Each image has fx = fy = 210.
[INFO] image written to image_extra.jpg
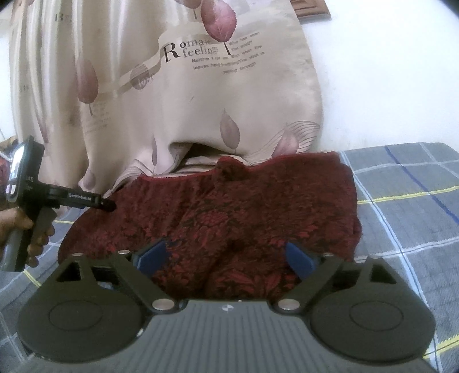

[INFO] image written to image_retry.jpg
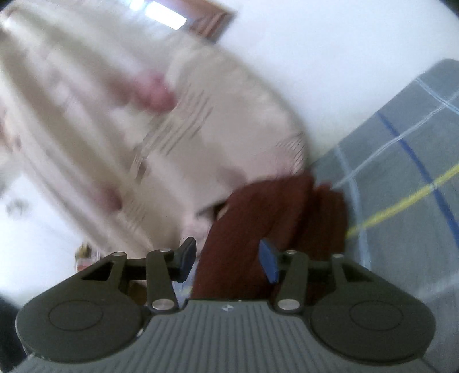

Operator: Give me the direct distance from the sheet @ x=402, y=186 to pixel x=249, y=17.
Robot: 0.348 meters
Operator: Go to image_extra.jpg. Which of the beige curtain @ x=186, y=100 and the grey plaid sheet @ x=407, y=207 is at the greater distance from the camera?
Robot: the beige curtain
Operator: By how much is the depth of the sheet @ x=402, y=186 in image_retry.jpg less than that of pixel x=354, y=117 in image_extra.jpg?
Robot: 0.197 meters
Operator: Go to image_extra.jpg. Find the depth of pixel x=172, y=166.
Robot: 0.508 meters
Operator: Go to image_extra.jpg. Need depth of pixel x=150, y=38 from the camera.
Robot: 0.423 meters
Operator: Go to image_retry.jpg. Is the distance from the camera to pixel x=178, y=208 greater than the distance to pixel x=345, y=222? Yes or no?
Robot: yes
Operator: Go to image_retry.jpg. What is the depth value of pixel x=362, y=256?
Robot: 0.187 meters
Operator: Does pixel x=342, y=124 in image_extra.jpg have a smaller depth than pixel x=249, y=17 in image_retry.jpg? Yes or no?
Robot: no
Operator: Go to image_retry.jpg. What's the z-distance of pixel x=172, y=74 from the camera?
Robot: 0.385 meters
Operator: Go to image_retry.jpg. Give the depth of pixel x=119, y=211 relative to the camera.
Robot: 0.617 meters
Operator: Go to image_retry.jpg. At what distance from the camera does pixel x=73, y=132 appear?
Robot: 0.575 meters
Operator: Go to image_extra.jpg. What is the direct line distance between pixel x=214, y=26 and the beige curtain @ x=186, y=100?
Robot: 0.189 meters
